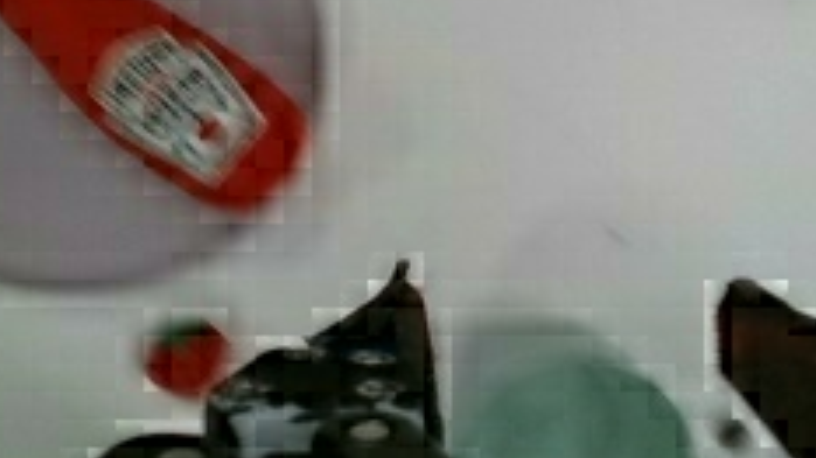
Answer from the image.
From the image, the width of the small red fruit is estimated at five centimetres.
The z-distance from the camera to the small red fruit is fifty-eight centimetres.
